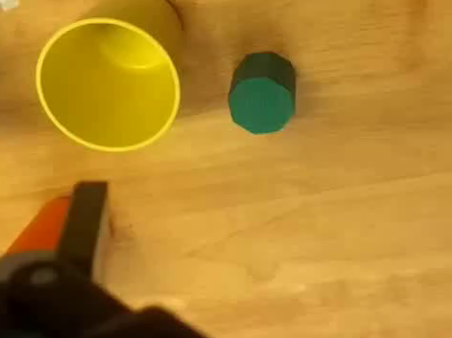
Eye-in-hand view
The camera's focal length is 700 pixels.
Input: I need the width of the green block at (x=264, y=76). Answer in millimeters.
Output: 38 millimeters
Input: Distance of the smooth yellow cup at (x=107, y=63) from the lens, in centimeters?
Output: 44.3 centimeters
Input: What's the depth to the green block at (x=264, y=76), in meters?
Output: 0.404 meters
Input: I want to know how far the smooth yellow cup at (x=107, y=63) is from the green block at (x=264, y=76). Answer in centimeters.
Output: 10.2 centimeters
